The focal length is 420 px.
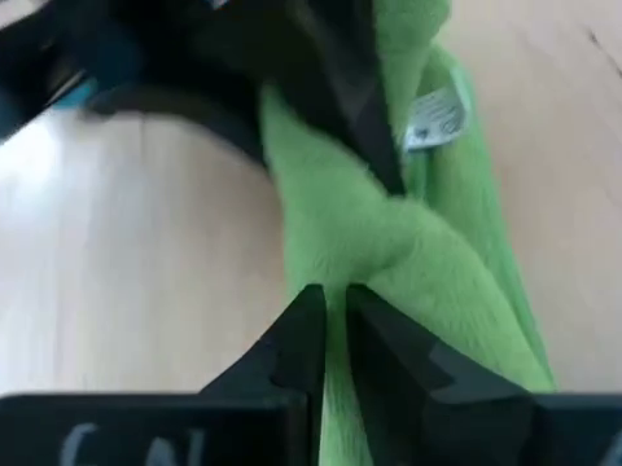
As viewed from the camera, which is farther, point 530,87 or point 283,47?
point 530,87

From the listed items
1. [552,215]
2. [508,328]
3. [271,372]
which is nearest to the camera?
[271,372]

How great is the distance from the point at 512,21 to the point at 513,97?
29 mm

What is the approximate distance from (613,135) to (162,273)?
14.4 cm

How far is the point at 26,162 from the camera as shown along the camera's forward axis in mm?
186

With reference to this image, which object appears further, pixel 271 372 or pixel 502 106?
pixel 502 106

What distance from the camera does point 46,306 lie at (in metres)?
0.156

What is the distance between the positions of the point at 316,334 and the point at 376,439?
3.0cm

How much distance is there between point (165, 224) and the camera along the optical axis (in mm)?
151

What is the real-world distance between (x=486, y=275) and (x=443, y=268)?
0.011 metres

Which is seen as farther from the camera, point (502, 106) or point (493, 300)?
point (502, 106)

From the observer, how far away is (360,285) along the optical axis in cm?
10.2

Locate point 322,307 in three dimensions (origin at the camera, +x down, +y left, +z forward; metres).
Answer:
(0.016, -0.002, 0.091)

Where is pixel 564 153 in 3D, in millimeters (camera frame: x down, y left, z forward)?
(-22, -71, 118)

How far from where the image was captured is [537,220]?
0.375 feet

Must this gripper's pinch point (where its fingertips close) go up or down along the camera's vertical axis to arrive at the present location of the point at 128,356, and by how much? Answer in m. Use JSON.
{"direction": "down", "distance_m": 0.023}

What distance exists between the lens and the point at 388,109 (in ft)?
0.370

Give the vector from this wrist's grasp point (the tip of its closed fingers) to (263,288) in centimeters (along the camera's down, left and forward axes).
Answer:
(-0.1, 2.4, 2.3)

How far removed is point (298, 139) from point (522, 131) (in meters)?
0.067

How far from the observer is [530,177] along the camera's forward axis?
0.119 metres

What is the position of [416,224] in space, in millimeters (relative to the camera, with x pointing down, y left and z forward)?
(-2, -25, 100)

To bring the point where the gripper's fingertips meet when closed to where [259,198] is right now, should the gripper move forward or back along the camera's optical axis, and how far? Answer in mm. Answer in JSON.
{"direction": "forward", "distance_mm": 34}

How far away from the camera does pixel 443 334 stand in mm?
89

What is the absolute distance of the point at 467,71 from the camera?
13.4 centimetres

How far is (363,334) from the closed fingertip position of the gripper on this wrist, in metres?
0.022

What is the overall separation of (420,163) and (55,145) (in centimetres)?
16.1

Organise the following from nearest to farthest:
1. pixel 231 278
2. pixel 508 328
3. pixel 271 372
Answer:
pixel 271 372, pixel 508 328, pixel 231 278
